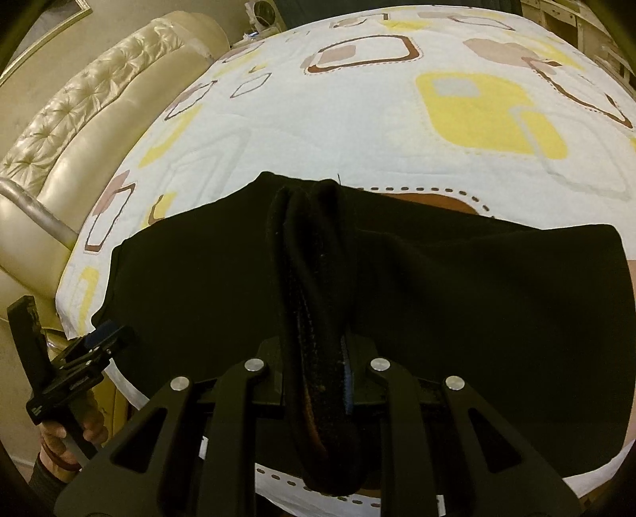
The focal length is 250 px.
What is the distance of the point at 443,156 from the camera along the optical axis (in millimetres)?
194

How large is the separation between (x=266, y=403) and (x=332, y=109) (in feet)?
1.100

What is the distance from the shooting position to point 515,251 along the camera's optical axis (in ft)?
0.396

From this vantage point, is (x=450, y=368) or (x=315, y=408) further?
(x=450, y=368)

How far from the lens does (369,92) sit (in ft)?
0.941

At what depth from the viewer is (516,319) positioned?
0.105 meters

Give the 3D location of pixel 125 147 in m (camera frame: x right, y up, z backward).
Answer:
(-0.816, 0.463, -0.720)

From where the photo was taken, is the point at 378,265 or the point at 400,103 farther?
the point at 400,103

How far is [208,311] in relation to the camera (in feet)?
0.623

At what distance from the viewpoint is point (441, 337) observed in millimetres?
116

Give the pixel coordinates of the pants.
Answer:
(313, 278)

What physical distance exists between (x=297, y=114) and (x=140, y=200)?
0.374m

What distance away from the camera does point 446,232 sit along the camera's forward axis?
150 mm

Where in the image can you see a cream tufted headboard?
[80, 131]

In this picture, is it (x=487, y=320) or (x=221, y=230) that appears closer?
(x=487, y=320)

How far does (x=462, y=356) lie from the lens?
10.8cm

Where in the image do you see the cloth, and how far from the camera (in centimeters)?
(477, 318), 11.3 centimeters

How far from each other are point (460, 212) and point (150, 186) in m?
0.551

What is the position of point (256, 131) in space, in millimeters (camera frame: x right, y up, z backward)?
(-94, 191, -333)

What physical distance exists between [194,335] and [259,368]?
144mm
